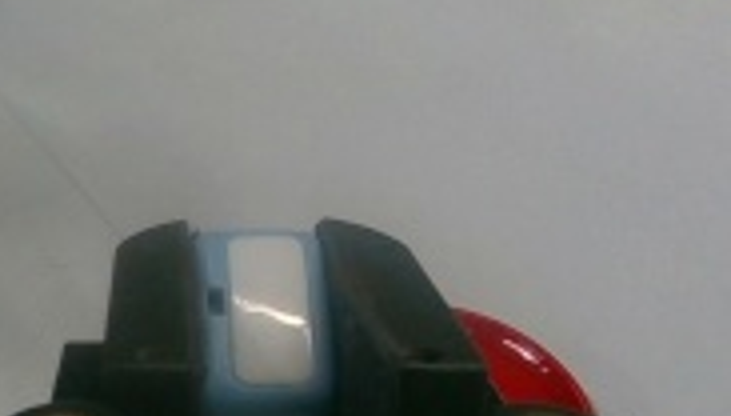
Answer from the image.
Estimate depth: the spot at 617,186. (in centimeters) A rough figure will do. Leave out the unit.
31
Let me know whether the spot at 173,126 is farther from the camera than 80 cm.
no
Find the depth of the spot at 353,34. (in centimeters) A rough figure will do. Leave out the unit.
38
